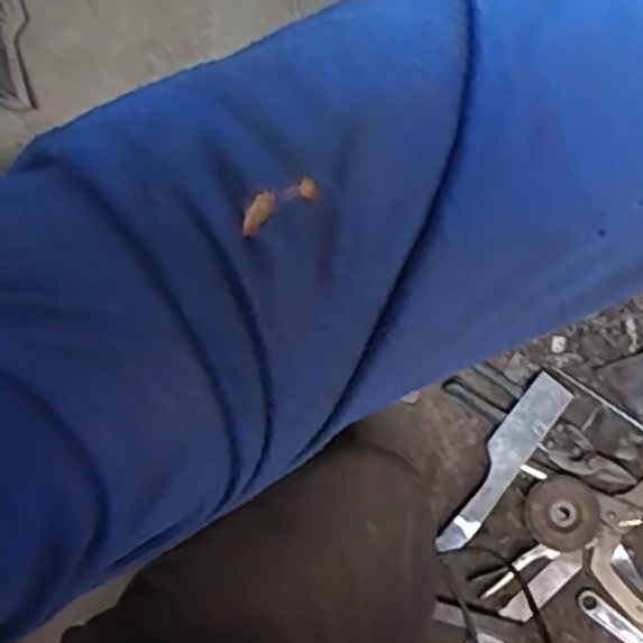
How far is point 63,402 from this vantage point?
0.169 metres

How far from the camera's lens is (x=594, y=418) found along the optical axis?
93.9 centimetres

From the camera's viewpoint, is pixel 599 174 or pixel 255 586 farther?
pixel 255 586

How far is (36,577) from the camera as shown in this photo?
0.184m

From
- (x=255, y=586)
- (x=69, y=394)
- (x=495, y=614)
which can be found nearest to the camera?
(x=69, y=394)

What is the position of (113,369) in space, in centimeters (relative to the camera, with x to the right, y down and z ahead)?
(-4.4, 1.0, 17.0)

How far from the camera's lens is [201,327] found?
17.2 centimetres

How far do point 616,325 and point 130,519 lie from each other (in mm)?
891

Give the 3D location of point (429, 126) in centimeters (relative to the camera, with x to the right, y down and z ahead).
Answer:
(2.5, -4.5, 17.7)

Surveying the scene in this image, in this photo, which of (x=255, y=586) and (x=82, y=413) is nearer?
(x=82, y=413)

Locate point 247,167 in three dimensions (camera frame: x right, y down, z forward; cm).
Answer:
(-1.7, -3.5, 17.5)

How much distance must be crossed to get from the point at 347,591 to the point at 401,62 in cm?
50.8

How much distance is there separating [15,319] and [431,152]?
9.9cm

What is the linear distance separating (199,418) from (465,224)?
76mm

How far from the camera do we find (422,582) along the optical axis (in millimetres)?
664

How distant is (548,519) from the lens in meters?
0.879

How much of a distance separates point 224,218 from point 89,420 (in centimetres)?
5.2

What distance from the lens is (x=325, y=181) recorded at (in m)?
0.176

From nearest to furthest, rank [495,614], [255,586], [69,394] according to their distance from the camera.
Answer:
[69,394]
[255,586]
[495,614]

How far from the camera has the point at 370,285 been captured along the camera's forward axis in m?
0.185

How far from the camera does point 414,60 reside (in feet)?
0.583

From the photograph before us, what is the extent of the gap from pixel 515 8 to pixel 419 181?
4.4cm

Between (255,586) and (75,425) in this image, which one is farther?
(255,586)
